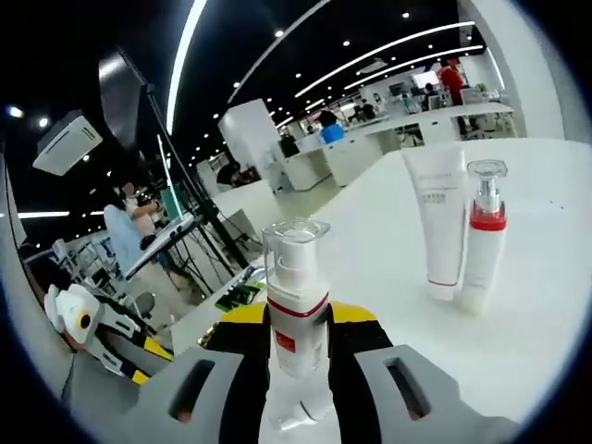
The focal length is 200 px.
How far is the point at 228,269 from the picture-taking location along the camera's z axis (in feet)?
5.080

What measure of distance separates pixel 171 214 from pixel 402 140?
11.949 feet

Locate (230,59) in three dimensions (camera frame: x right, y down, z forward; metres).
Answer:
(-1.102, -2.612, 2.291)

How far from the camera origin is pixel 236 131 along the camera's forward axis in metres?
4.081

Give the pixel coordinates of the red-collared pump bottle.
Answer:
(478, 236)

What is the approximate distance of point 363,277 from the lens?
29.0cm

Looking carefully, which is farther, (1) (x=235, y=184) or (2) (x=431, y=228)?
(1) (x=235, y=184)

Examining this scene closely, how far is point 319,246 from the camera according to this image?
0.082 m

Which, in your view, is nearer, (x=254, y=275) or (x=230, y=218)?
(x=254, y=275)

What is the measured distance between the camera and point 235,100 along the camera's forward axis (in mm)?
3905

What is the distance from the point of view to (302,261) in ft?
0.260

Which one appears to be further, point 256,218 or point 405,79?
point 405,79

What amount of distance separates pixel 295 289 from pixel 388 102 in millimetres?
5592

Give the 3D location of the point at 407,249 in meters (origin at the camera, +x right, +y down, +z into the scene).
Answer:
(0.187, 0.053, 0.293)

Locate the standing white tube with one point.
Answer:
[437,222]

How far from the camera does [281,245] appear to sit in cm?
8.1

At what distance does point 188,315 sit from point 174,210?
1087 millimetres

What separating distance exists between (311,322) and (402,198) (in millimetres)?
455

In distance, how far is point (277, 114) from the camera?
4901mm
